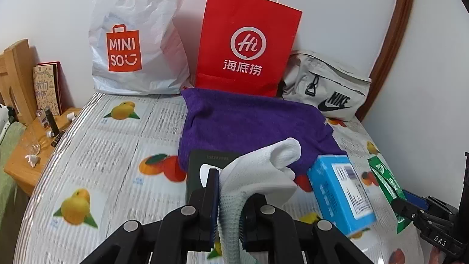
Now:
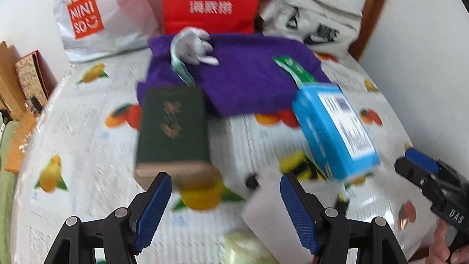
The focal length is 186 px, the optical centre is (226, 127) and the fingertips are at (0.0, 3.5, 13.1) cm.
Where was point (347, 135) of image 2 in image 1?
[352, 199]
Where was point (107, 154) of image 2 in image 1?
[141, 200]
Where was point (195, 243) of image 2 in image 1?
out of view
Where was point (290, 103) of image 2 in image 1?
[306, 170]
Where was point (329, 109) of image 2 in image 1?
[339, 177]
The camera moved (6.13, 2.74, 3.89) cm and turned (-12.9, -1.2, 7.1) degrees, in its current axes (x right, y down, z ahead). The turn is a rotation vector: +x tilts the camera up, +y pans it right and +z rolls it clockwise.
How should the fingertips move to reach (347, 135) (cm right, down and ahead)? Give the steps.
In image 1: (352, 199)
Lens distortion: too large to triangulate
Depth ≈ 21.7 cm
Right of the camera ≈ 16.8 cm
Down from the camera ≈ 1.2 cm
From the fingertips = (right, down, depth) − fingertips = (16.8, 1.2, 21.7) − (0.0, 3.5, 13.1) = (16.8, -2.3, 8.6) cm
Would closing now pinch that exact spot? no
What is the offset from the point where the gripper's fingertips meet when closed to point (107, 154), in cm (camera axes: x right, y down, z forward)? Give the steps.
In image 1: (141, 200)
Lens distortion: too large to triangulate
Depth ≈ 22.4 cm
Right of the camera ≈ -16.9 cm
Down from the camera ≈ 4.0 cm
From the fingertips = (right, down, depth) − fingertips = (-16.9, 4.0, 22.4) − (0.0, 3.5, 13.1) = (-16.9, 0.5, 9.3) cm
Would closing now pinch that exact spot? no
